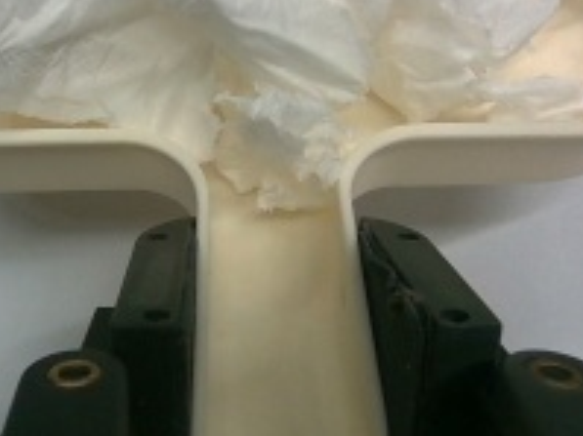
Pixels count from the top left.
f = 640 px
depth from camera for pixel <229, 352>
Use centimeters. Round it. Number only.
9

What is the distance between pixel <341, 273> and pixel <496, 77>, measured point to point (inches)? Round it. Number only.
2

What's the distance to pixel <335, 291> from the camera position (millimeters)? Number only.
99

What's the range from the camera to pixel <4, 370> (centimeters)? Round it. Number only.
14

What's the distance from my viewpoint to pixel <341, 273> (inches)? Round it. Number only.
4

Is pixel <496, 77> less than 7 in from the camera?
Yes

